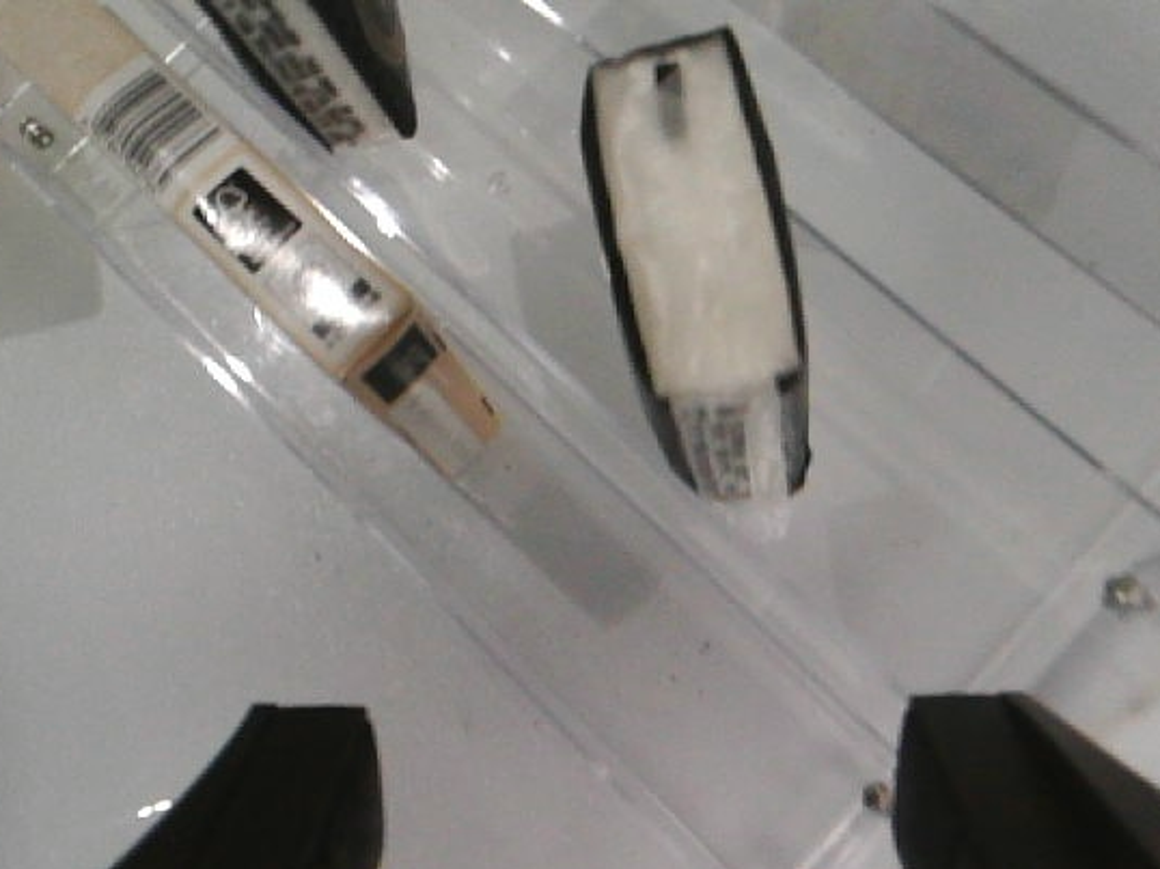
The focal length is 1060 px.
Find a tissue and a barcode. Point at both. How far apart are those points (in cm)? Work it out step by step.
Tissue: at (699, 259), depth: about 15.2 cm
Barcode: at (154, 128), depth: about 24.0 cm
Difference in the image plane: about 12.5 cm
Depth difference = 24.0 - 15.2 = 8.8 cm
Total distance = sqrt(difference in the image plane^2 + depth difference^2) = sqrt(12.5^2 + 8.8^2) = 15.3 cm
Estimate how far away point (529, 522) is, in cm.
30.3
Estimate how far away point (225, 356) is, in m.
0.33
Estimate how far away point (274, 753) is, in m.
0.10
